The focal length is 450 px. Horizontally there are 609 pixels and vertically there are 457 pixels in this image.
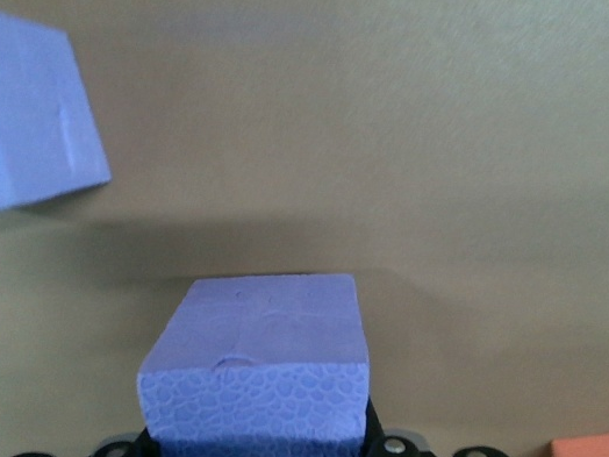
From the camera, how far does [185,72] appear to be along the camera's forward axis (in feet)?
0.597

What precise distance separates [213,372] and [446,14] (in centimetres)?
15.1

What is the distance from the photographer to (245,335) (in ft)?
0.407

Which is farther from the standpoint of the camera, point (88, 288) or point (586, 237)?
point (88, 288)

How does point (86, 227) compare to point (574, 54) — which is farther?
point (86, 227)

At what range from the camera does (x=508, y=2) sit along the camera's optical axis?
167mm

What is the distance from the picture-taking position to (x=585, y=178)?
17.8cm

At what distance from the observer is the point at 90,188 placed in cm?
19.5

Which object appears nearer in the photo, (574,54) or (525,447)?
(574,54)

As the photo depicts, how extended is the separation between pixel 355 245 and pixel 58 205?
0.132 metres

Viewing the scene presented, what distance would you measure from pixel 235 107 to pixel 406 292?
105 millimetres

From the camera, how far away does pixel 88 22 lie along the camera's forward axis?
0.593 ft

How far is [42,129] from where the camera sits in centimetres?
15.5

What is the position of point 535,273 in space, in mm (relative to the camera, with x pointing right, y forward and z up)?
(96, 187, -19)

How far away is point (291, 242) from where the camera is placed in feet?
0.634

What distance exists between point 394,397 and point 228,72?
0.159 metres

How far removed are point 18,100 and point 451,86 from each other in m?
0.153

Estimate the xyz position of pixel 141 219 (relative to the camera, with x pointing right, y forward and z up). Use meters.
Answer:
(-0.071, 0.196, 0.004)

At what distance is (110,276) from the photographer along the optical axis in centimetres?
20.3

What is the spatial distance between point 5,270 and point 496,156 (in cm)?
22.3

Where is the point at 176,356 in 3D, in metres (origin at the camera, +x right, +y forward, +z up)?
(-0.033, 0.115, -0.033)
